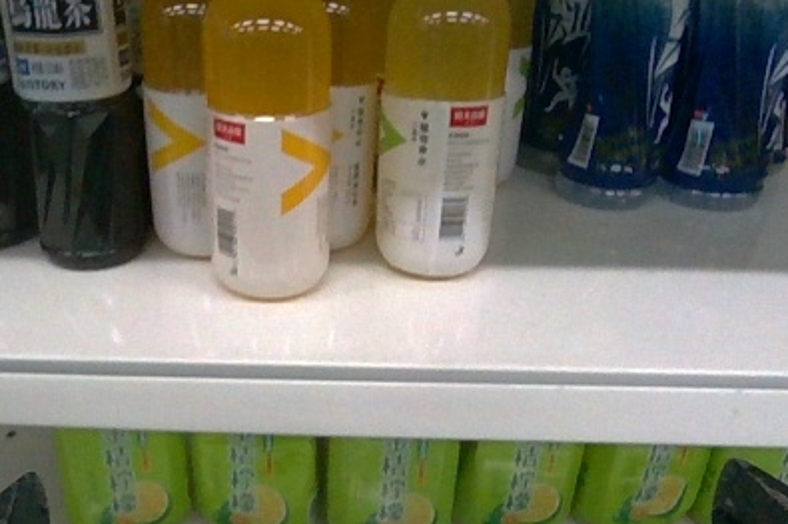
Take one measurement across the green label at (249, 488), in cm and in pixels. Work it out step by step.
True size ≈ 9.0 cm
Endpoints: (196, 488), (316, 488)
Apparent size = 316 - 196 = 120 px
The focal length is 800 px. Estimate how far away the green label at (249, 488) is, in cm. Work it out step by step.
Distance = focal length * true size / apparent size = 800 * 9.0 / 120 = 60.0 cm
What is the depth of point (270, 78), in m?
0.37
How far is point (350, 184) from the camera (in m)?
0.45
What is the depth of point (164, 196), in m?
0.46
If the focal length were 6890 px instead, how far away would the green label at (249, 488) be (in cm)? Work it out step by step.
Distance = focal length * true size / apparent size = 6890 * 9.0 / 120 = 516.8 cm
